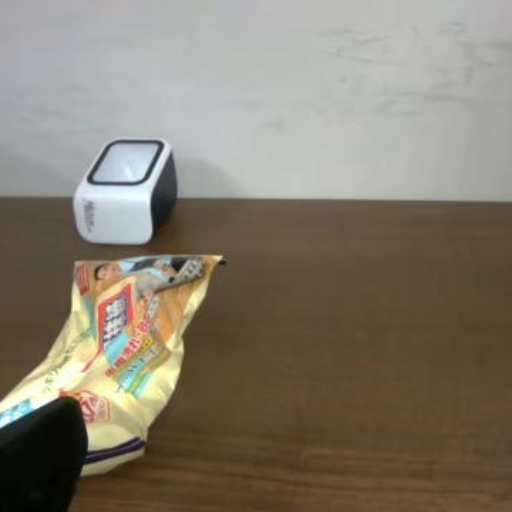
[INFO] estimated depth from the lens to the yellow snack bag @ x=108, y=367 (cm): 30.9
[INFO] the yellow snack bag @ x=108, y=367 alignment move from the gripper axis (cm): left by 13.4, down by 12.6
